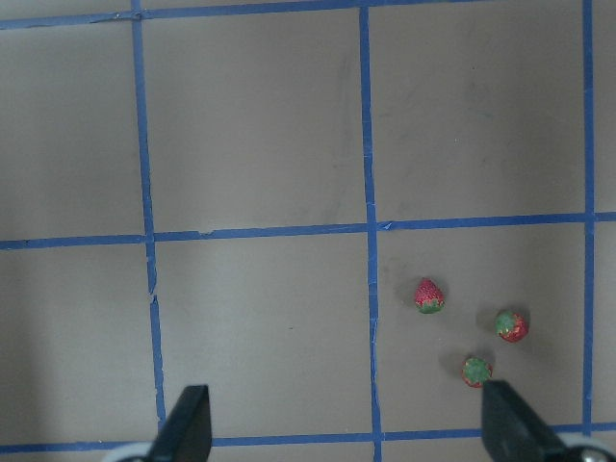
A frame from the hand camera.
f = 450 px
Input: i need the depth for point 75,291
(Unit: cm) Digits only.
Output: 49
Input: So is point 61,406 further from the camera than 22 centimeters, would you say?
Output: Yes
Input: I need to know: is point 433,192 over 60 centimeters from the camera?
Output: No
